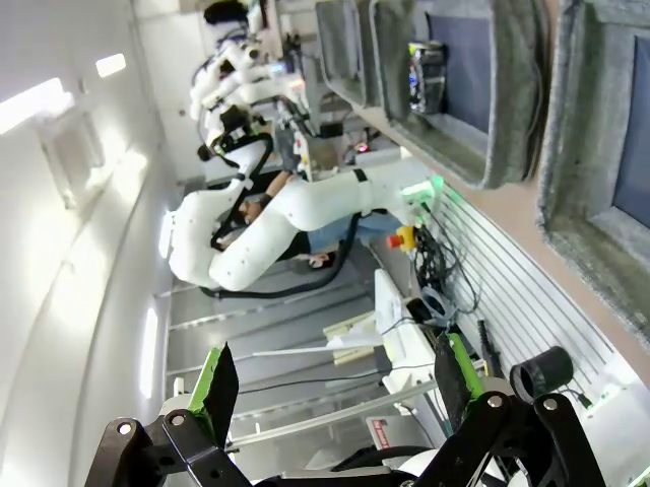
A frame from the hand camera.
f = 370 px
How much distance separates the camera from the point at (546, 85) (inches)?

12 inches

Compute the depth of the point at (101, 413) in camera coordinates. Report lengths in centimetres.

218 centimetres

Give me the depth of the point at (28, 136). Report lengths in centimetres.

206 centimetres

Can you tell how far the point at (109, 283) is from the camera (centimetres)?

304 centimetres

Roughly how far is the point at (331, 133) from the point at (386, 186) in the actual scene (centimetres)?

161 centimetres

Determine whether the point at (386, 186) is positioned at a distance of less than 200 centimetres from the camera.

yep

